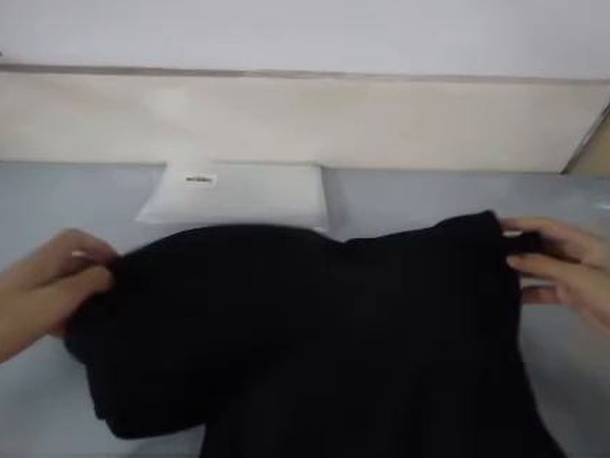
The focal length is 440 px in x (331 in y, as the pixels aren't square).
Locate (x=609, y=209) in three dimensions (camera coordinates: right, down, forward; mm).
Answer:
(400, -37, 596)

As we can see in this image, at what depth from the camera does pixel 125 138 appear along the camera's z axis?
0.575 metres

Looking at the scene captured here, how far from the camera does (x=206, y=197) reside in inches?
21.40

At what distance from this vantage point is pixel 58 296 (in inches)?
11.85

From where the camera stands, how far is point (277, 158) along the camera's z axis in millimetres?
611

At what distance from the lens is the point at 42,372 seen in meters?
0.391

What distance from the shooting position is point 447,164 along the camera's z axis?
634 mm

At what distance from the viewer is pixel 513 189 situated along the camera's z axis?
617 mm

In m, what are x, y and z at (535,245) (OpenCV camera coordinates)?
(0.196, 0.014, 0.399)

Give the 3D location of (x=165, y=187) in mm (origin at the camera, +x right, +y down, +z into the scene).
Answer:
(-174, -70, 562)

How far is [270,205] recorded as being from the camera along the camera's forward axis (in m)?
0.540

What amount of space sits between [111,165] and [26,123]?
0.127 meters

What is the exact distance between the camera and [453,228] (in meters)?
0.412
